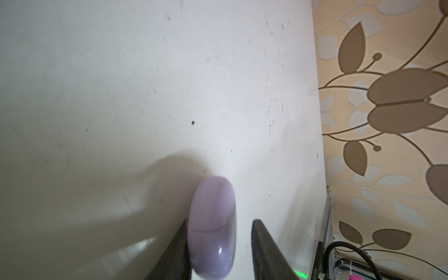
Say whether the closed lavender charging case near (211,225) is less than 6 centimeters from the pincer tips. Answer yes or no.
Yes.
